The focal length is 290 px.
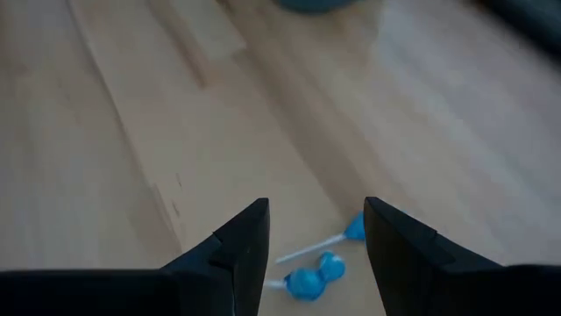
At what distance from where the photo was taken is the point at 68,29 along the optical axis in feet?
0.932

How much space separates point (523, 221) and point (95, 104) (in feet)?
1.164

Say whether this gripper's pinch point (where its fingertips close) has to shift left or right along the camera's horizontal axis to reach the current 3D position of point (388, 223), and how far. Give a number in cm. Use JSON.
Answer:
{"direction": "right", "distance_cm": 1.9}

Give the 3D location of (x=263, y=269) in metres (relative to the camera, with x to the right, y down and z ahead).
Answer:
(-0.006, 0.035, 0.092)

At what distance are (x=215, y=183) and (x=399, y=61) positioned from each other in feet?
0.688

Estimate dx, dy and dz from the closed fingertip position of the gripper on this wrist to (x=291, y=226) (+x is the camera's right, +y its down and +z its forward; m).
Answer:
(-0.005, 0.029, 0.094)

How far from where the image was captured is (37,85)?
252mm

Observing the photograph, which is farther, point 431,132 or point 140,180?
point 431,132

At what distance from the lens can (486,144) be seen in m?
0.237

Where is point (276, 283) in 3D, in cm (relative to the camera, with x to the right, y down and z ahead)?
(-0.4, 8.1, 18.6)

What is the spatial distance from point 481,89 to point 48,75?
39.9cm

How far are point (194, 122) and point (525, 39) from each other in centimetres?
34.5

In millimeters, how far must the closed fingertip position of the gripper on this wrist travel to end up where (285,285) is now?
98

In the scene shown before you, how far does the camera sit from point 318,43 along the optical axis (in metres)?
0.285

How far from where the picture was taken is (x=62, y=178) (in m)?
0.214

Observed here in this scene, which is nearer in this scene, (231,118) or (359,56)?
(231,118)

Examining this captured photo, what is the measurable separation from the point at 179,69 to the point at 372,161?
0.192m

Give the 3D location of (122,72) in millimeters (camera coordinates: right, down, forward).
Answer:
(-148, -80, 261)

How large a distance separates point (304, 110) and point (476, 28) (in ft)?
0.715

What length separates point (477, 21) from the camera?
0.307 m

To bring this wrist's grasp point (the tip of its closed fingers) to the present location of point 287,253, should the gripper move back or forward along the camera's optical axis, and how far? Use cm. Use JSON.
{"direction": "forward", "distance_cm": 8.5}

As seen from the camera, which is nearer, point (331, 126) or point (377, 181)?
point (377, 181)

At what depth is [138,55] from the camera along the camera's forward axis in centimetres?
27.1

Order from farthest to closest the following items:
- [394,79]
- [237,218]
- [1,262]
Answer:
[394,79]
[1,262]
[237,218]

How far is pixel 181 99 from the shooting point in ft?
0.817

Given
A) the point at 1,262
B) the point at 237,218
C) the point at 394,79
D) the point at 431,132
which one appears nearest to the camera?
the point at 237,218

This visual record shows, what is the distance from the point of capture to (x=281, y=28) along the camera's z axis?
0.958ft
